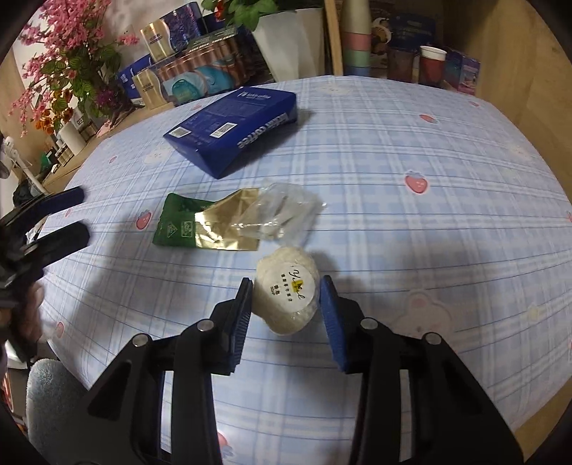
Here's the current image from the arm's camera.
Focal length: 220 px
Point (188,334) is how far from the camera? Round it. approximately 7 centimeters
Is point (459,245) nearer the camera than point (323,119), or is it the reverse? point (459,245)
Relative to the camera, is point (232,409) farther off than point (156,128)? Return a boolean. false
Out of point (146,249) and point (290,299), which is closer in? point (290,299)
